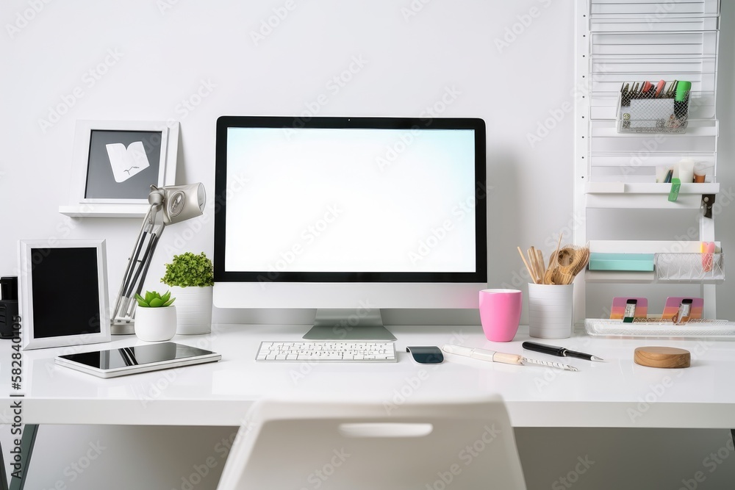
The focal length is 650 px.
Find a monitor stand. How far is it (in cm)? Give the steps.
Location: (348, 325)
Endpoints: (312, 327), (395, 336)
Span in the image = sqrt((395 - 312)**2 + (336 - 327)**2) = 83 px
Real span ~ 19.8 cm
Depth = focal length * real span / span in the image = 650 * 19.8 / 83 = 155.1 cm
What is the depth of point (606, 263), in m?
1.536
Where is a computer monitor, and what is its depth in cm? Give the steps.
Location: (350, 217)
Endpoints: (215, 217), (484, 217)
Span in the image = 484 - 215 = 269 px
Real span ~ 60.7 cm
Depth = focal length * real span / span in the image = 650 * 60.7 / 269 = 146.7 cm
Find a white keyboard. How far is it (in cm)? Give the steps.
Location: (328, 350)
Endpoints: (258, 350), (395, 350)
Span in the image = 395 - 258 = 137 px
Real span ~ 25.9 cm
Depth = focal length * real span / span in the image = 650 * 25.9 / 137 = 122.9 cm
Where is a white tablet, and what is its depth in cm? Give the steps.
Location: (137, 358)
Endpoints: (56, 363), (220, 354)
Span in the image = sqrt((220 - 56)**2 + (363 - 354)**2) = 164 px
Real span ~ 29.7 cm
Depth = focal length * real span / span in the image = 650 * 29.7 / 164 = 117.7 cm
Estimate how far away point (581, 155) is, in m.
1.612
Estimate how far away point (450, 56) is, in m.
1.655
